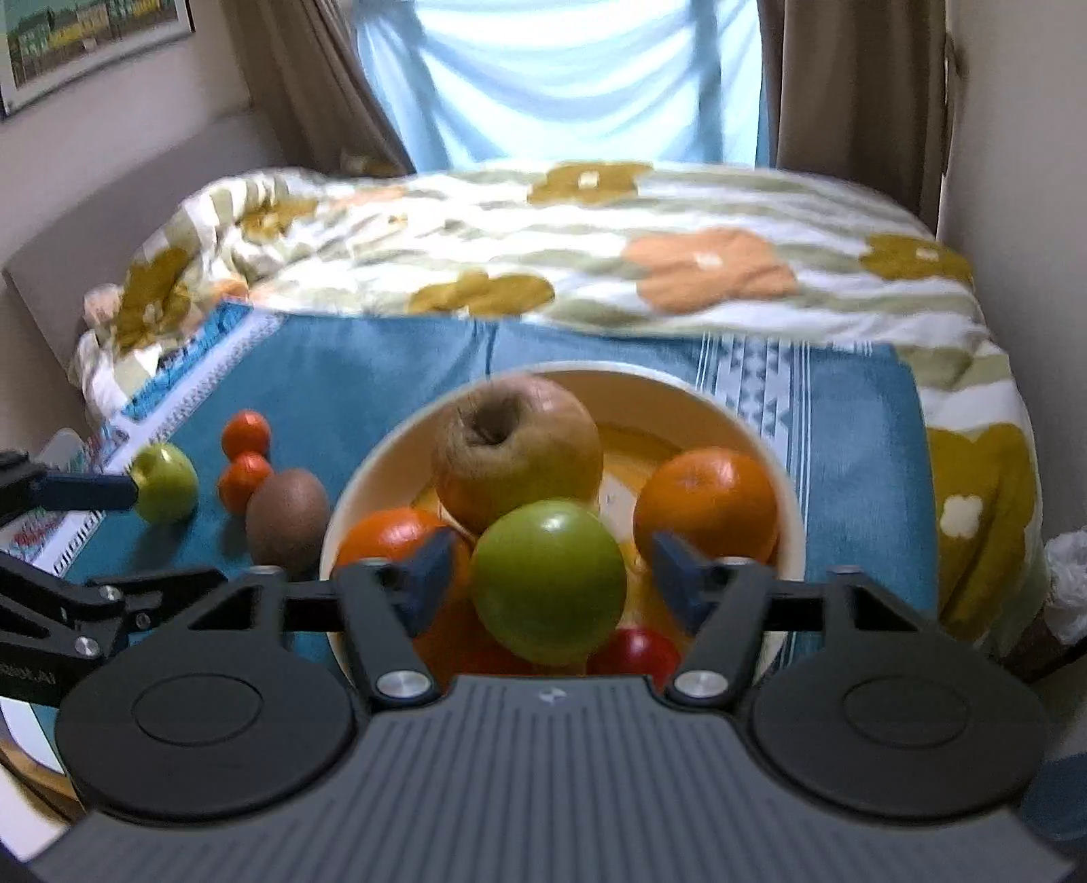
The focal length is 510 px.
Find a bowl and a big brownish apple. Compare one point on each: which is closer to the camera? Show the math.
Bowl: at (757, 447), depth ≈ 21.3 cm
Big brownish apple: at (518, 452), depth ≈ 19.2 cm
Compare the depths: 19.2 < 21.3
Closer to the camera: big brownish apple
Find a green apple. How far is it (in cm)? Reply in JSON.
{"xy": [549, 581], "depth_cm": 12.1}
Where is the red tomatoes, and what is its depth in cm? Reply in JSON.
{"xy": [636, 649], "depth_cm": 15.8}
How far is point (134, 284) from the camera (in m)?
0.885
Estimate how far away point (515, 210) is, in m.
1.060
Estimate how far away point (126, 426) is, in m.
0.368
